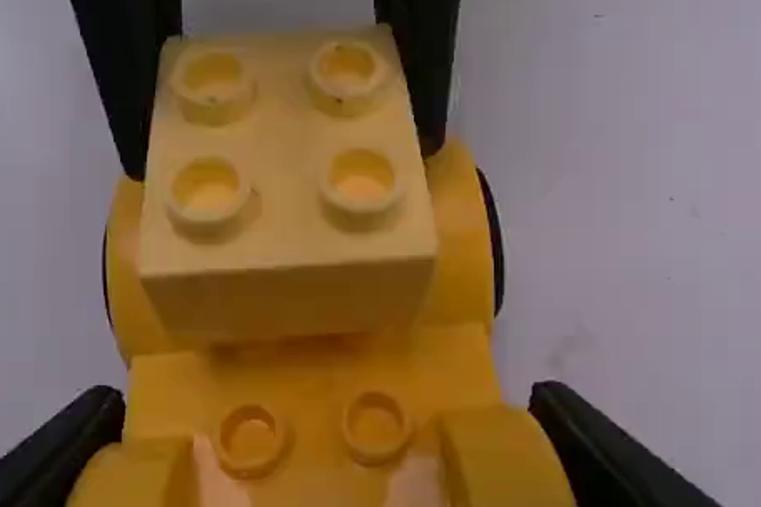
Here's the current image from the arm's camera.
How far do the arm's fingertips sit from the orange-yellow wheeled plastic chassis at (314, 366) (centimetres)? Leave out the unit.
1.1
